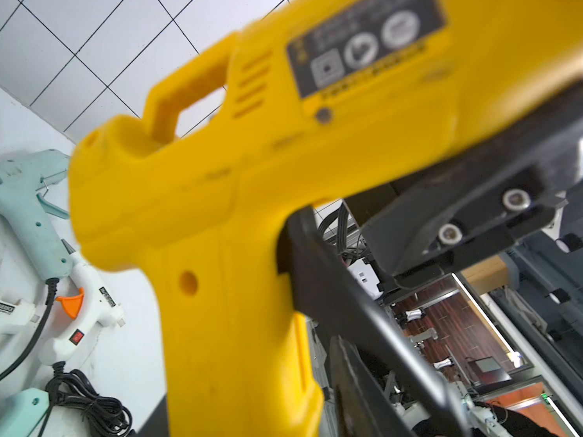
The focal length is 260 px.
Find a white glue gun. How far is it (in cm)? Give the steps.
Location: (94, 307)
Edges: (61, 303), (122, 316)
Apparent size = sqrt((122 - 61)**2 + (316 - 303)**2) = 62 px
Actual size ~ 7.5 cm
Depth = focal length * actual size / apparent size = 260 * 7.5 / 62 = 31.5 cm
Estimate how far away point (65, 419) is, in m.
0.27
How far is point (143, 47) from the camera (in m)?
0.44
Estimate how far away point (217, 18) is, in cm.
42.8
